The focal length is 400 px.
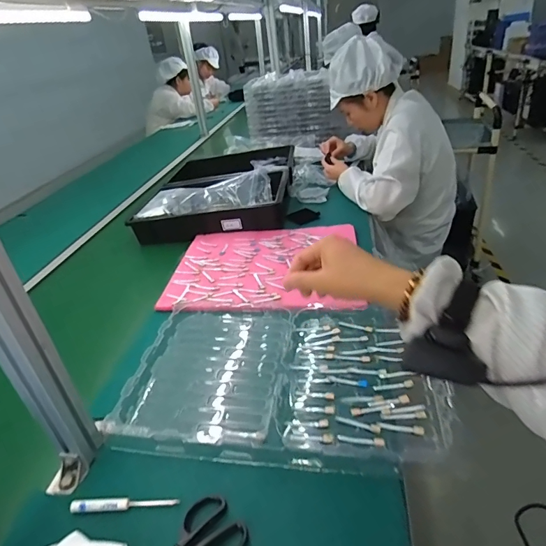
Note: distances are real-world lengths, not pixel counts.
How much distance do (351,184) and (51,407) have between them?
3.178 ft

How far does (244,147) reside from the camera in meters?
1.726

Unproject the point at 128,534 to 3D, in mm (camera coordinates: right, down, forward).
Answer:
(-164, 295, 455)

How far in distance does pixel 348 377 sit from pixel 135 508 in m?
0.338

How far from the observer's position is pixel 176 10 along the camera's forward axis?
6.174 ft

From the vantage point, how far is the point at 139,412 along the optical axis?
0.600 meters

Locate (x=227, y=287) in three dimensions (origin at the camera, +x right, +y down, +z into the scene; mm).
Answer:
(-96, 30, 856)

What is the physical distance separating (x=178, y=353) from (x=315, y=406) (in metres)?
0.271

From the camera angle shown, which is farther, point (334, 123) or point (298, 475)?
point (334, 123)

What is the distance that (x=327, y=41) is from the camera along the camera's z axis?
2.414 m

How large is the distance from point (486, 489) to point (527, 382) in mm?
538

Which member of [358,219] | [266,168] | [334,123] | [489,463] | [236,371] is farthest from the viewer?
[334,123]

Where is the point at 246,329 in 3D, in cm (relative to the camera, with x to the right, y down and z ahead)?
(-4.9, 10.6, 74.9)

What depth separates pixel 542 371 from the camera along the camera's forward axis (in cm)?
33.6

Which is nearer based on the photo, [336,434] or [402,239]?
[336,434]

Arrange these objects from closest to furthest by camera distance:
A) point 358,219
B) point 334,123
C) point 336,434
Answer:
point 336,434, point 358,219, point 334,123

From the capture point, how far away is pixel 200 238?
107.3 cm

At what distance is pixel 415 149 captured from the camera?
3.751 feet

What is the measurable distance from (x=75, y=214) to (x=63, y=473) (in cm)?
130.1

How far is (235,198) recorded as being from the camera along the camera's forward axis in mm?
1097

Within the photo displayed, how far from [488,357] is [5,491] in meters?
0.945

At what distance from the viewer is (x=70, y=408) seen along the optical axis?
50.1 centimetres
